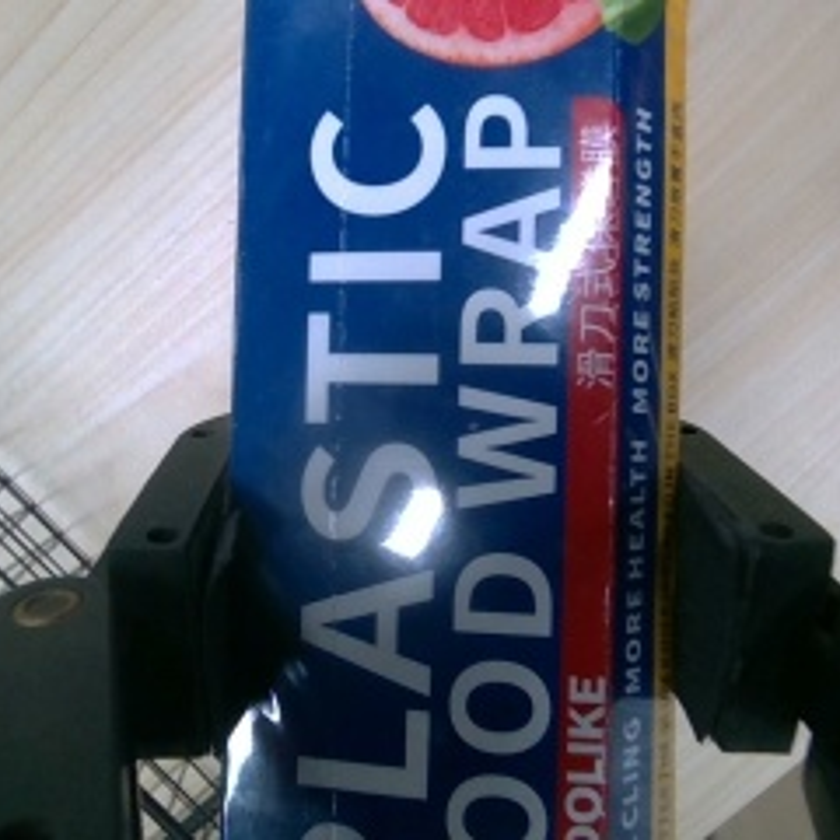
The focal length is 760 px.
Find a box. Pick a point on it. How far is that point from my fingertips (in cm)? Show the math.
Where the fingertips would meet: pixel (429, 470), depth ~ 11.4 cm
Box: pixel (453, 463), depth ~ 8.0 cm
Forward = object depth - fingertip depth = 8.0 - 11.4 = -3.4 cm
Right of the fingertips ~ 0.0 cm
Down from the fingertips ~ -0.3 cm
Straight-line distance = sqrt(forward**2 + right**2 + down**2) = sqrt((-3.4)**2 + 0.0**2 + (-0.3)**2) = 3.4 cm
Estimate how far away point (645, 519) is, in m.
0.079
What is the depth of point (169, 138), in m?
0.248
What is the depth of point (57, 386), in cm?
25.9
